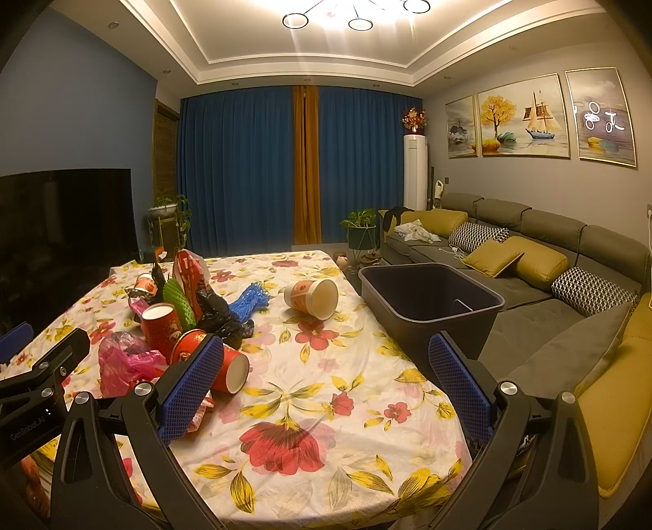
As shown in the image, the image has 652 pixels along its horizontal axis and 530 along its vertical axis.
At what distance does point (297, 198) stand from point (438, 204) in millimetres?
1988

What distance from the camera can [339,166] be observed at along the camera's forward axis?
3.35m

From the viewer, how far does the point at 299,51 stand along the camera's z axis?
7.248 ft

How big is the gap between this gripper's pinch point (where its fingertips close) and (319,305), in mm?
299

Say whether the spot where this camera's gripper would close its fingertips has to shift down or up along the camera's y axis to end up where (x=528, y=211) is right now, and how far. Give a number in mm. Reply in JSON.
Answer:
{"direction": "up", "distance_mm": 518}

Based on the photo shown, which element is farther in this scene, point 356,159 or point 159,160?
point 356,159

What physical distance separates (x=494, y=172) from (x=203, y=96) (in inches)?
153.07

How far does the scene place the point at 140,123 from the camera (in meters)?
1.76

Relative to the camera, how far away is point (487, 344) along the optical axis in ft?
2.73

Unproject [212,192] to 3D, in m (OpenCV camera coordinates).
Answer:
(-1.556, -1.029, 3.153)

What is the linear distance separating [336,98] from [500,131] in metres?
2.27

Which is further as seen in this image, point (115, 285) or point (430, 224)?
point (430, 224)

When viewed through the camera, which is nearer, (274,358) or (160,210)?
(274,358)

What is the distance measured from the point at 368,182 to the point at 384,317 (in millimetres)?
3385

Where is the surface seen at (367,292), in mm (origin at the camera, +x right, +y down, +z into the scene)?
(80, 49, 466)

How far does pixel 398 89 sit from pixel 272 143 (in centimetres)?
203.3

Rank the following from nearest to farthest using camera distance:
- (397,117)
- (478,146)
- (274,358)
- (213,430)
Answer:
(213,430)
(274,358)
(478,146)
(397,117)

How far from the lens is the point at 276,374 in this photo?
0.31m

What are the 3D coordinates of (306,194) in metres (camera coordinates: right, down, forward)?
(-0.245, -1.002, 3.389)

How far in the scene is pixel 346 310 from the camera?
46.7cm

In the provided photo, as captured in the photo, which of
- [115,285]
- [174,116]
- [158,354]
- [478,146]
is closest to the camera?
[158,354]

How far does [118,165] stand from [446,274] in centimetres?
249.9

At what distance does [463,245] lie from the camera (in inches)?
83.58

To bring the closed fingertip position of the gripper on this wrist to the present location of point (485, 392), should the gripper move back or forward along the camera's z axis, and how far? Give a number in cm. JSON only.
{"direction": "back", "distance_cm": 6.7}

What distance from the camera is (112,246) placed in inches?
54.52

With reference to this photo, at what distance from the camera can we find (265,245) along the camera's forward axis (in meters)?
3.50

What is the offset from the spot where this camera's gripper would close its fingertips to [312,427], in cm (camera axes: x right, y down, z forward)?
(-1.3, 12.9, 9.5)
